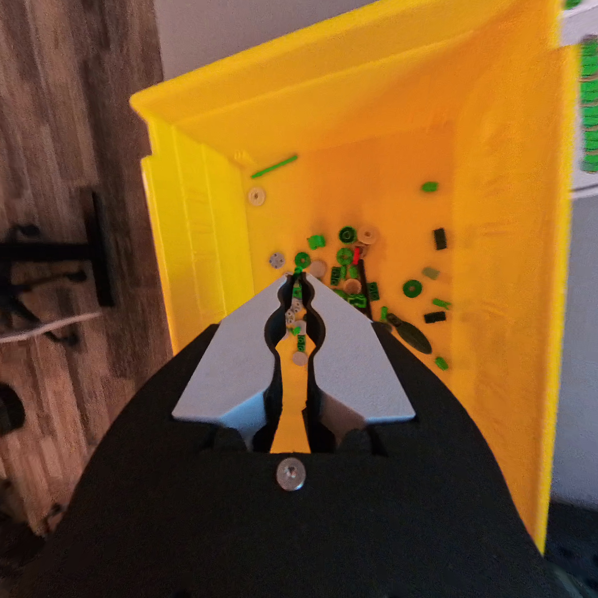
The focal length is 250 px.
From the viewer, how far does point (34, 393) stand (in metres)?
1.696

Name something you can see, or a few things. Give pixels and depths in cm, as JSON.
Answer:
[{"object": "open yellow bin", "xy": [356, 97], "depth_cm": 15.7}]

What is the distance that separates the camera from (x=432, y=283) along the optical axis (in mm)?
211

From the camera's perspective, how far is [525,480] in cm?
13.3

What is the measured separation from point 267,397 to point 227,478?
0.023 meters

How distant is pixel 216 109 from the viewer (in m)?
0.160

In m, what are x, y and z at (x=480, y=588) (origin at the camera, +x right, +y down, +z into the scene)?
(0.027, 0.043, 0.037)

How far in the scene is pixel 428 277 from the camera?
21.1cm

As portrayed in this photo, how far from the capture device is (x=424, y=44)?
0.403 feet

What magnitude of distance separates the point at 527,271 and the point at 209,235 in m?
0.205

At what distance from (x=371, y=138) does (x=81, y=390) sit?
2.051 m

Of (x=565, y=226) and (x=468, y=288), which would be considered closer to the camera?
(x=565, y=226)

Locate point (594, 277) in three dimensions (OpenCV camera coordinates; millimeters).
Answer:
(215, -16, 182)

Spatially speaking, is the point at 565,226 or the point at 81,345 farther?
the point at 81,345

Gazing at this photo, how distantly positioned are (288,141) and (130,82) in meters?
1.440

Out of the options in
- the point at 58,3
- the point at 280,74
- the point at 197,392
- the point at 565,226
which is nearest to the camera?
the point at 197,392

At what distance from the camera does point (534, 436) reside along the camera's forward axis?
124 mm

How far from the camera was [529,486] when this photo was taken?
131mm
